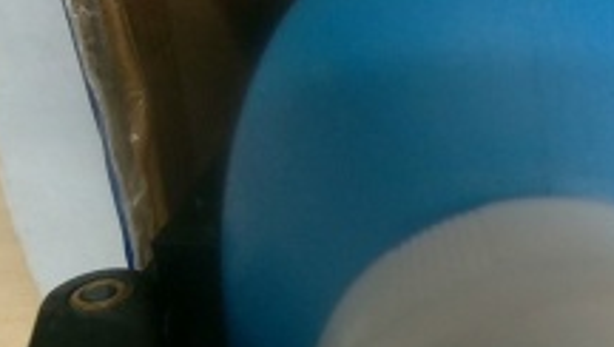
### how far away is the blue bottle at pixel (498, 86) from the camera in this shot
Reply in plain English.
Maybe 7.4 centimeters.

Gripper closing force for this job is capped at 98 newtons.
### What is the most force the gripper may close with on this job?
98 newtons

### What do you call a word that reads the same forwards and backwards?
It is called a palindrome.

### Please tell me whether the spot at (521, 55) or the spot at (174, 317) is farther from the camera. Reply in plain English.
The spot at (174, 317) is further away.

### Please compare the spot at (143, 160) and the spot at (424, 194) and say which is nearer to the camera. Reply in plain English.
It's the spot at (424, 194).

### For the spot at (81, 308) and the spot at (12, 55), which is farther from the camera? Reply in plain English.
The spot at (12, 55) sits farther back.

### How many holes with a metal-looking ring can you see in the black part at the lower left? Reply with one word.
One

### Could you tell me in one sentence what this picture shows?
It is a blurry close-up of a smooth, rounded blue object with a pale ribbed round part, beside a dark gripper-like piece, a brownish shiny strip and a white surface.

